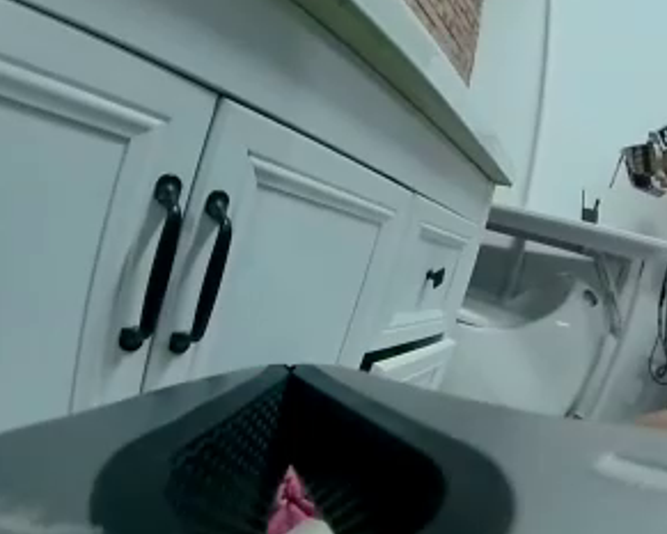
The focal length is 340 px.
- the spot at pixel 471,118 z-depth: 1.4 feet
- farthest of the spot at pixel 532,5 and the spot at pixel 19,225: The spot at pixel 532,5
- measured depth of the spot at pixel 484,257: 5.0 feet
